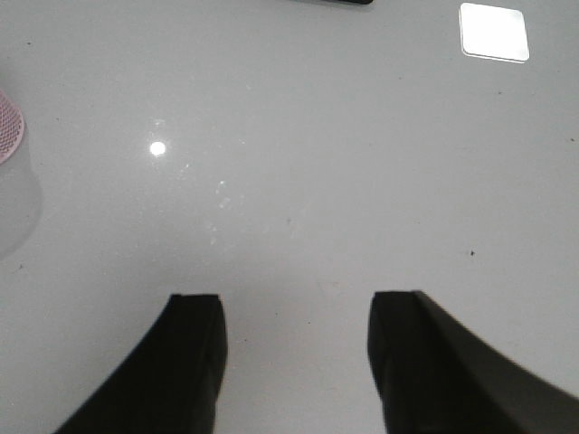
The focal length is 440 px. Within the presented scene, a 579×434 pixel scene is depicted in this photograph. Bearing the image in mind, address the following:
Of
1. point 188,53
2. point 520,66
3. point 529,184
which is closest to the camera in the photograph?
point 529,184

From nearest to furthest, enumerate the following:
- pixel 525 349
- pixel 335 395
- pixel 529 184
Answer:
pixel 335 395 < pixel 525 349 < pixel 529 184

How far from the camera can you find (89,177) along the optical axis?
1.182ft

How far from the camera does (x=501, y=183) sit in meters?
0.390

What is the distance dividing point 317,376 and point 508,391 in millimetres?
255

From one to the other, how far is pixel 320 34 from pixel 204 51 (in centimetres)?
11.7

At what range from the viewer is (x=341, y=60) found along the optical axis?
43.5 centimetres

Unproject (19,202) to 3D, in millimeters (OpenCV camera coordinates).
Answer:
(-206, -4, 347)

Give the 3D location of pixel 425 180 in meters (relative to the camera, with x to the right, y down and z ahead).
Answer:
(0.120, -0.023, 0.385)

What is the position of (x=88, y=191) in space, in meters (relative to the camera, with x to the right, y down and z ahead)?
(-0.157, -0.012, 0.355)

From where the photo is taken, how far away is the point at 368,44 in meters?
0.446

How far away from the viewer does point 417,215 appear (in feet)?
1.215

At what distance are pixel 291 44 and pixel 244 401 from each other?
32.2 centimetres

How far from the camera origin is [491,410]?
70 millimetres

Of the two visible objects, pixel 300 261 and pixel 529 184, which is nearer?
pixel 300 261

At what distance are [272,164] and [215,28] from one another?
161 millimetres

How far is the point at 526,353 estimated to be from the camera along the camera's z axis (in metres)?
0.330

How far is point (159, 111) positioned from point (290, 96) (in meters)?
0.118

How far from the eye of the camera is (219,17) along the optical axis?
445 mm

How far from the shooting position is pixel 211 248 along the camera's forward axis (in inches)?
13.55

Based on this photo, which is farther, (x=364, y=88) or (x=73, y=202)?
(x=364, y=88)

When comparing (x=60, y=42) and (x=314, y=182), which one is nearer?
(x=314, y=182)

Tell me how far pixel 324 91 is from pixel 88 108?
0.210 meters
